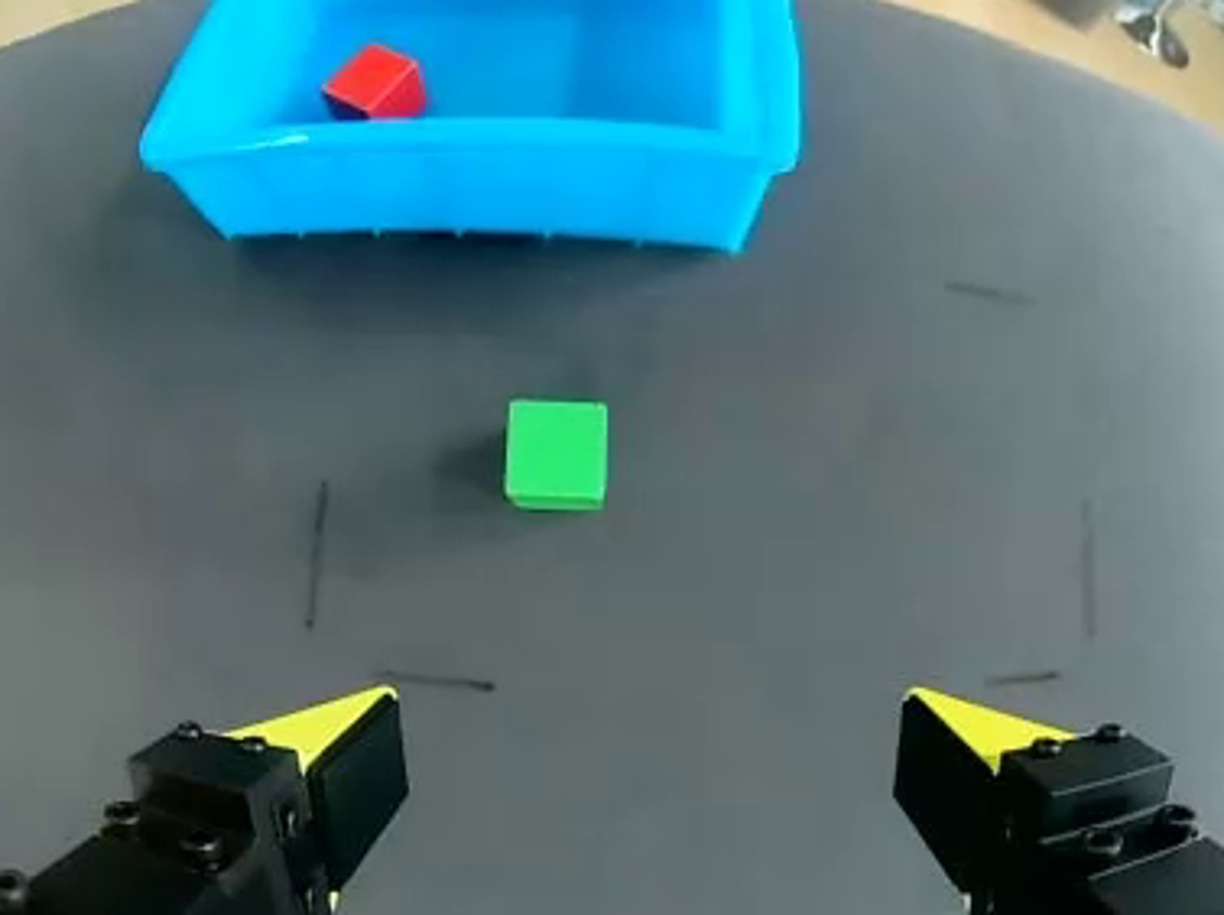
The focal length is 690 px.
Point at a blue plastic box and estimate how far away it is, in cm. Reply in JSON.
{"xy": [592, 14], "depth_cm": 27.6}
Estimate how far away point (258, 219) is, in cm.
21.9
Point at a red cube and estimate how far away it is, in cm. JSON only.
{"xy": [381, 82], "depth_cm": 22.4}
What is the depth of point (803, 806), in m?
0.217
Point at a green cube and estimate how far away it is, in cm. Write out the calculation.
Pixel: (556, 468)
Opposite edges: (555, 400), (555, 507)
Span in pixels = 507 − 400 = 107 px
True span ≈ 3.3 cm
Depth = focal length × true span ÷ span in pixels = 690 × 3.3 ÷ 107 = 21.3 cm
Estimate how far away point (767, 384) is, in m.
0.248
